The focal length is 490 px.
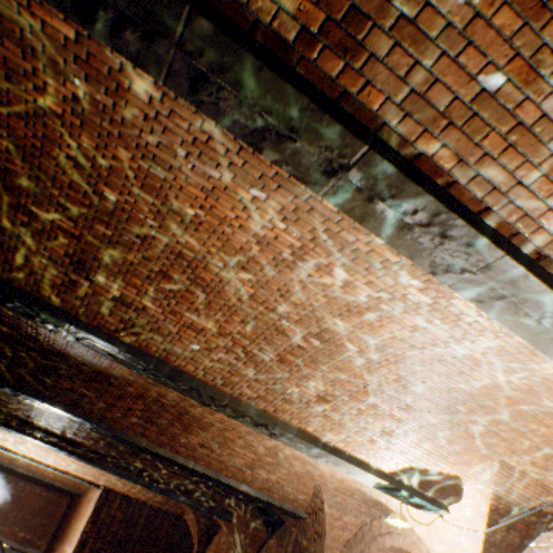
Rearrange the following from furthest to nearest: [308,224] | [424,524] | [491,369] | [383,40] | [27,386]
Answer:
[27,386], [424,524], [491,369], [308,224], [383,40]

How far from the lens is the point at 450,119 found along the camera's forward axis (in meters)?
3.18

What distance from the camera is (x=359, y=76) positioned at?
3.13 meters

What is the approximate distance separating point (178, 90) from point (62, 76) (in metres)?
1.21

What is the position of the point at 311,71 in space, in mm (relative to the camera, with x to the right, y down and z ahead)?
(210, -1180, 3166)

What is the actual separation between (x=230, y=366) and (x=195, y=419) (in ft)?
11.8

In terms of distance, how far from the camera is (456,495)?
27.1 feet

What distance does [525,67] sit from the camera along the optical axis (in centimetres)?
293

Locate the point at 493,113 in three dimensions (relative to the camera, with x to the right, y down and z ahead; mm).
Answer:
(1294, -939, 3111)

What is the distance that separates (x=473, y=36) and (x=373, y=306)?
274 centimetres

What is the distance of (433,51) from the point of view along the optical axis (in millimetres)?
2975

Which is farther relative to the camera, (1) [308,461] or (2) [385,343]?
(1) [308,461]

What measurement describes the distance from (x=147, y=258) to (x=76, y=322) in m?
1.83

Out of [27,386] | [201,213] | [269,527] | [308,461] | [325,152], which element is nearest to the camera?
[325,152]

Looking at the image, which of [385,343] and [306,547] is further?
[306,547]

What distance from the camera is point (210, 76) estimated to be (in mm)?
3219

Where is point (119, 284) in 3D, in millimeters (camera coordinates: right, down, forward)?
(-1969, 149, 6323)

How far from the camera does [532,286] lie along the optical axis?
3678 millimetres

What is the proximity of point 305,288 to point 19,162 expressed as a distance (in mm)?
3130

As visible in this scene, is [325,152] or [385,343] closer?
[325,152]

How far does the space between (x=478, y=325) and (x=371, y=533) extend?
9040mm

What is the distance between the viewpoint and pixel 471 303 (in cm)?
402

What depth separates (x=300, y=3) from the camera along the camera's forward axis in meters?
2.96
